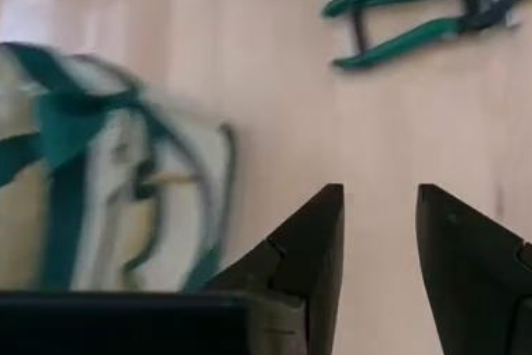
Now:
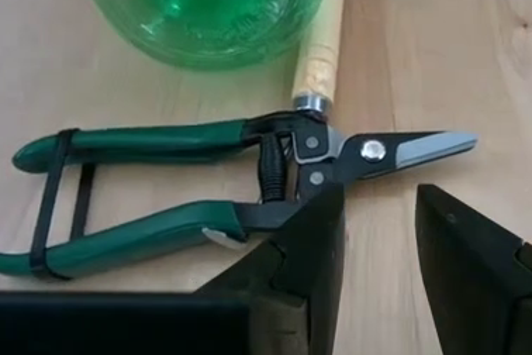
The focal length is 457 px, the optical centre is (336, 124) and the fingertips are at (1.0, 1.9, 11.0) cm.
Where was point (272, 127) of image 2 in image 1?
out of view
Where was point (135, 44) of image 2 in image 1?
out of view
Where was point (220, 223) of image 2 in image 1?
[446, 29]
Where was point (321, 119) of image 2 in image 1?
out of view
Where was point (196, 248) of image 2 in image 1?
[435, 44]
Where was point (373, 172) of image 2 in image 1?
out of view
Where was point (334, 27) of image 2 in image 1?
out of view
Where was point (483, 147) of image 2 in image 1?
out of view
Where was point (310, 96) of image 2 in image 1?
out of view
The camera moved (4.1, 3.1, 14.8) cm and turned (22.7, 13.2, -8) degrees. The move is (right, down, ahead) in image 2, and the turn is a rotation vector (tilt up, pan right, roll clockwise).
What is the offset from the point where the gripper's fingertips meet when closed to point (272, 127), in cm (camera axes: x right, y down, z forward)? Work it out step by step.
Match in image 1: out of view, so can't triangulate
Estimated depth ~ 17.2 cm
Right of the camera = (x - centre x) * depth / focal length = (272 - 336) * 17.2 / 457 = -2.4 cm
Down from the camera = (y - centre y) * depth / focal length = (127 - 124) * 17.2 / 457 = 0.1 cm
From the fingertips = (right, down, depth) - fingertips = (-2.4, 0.1, 17.2) - (1.0, 1.9, 11.0) = (-3.4, -1.8, 6.2) cm
Would the fingertips close on that exact spot? no
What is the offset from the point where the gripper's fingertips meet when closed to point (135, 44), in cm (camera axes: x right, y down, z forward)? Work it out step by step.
Match in image 1: out of view, so can't triangulate
Estimated depth ~ 17.5 cm
Right of the camera = (x - centre x) * depth / focal length = (135 - 336) * 17.5 / 457 = -7.7 cm
Down from the camera = (y - centre y) * depth / focal length = (44 - 124) * 17.5 / 457 = -3.1 cm
From the fingertips = (right, down, depth) - fingertips = (-7.7, -3.1, 17.5) - (1.0, 1.9, 11.0) = (-8.7, -5.0, 6.5) cm
Would the fingertips close on that exact spot? no
